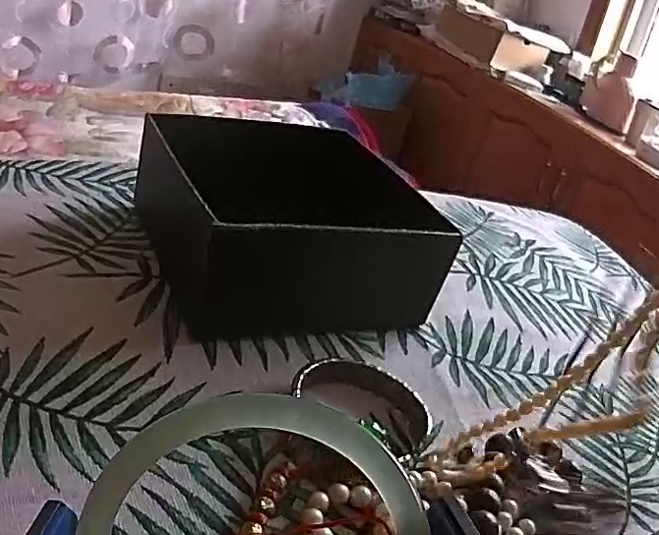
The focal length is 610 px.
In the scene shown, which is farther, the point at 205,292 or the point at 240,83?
the point at 240,83

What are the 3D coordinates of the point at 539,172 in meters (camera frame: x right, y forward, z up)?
(0.595, 1.633, 0.279)

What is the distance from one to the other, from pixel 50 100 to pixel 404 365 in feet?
4.103

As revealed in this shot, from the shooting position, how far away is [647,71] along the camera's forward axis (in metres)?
1.680

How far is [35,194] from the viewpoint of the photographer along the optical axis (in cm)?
32.2

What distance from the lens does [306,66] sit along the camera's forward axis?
2308mm

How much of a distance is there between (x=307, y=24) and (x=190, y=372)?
2.199m

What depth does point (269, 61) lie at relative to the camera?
2.228 meters

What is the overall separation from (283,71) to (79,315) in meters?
2.184

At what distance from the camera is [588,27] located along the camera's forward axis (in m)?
1.902

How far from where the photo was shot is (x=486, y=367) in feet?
1.001

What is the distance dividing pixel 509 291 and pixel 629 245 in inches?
46.66

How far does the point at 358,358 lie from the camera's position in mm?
279

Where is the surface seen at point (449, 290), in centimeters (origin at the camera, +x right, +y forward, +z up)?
(7.3, 36.3, -1.3)

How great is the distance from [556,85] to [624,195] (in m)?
0.626

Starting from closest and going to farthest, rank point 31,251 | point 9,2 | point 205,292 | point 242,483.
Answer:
1. point 242,483
2. point 205,292
3. point 31,251
4. point 9,2

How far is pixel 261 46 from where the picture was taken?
2181 mm

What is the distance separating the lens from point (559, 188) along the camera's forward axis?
1580 millimetres

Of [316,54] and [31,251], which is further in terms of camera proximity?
[316,54]

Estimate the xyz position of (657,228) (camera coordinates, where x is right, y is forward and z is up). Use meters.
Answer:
(0.797, 1.317, 0.118)

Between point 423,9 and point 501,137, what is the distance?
26.56 inches

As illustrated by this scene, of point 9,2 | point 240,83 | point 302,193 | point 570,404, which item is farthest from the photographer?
point 240,83

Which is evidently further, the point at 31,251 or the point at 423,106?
the point at 423,106
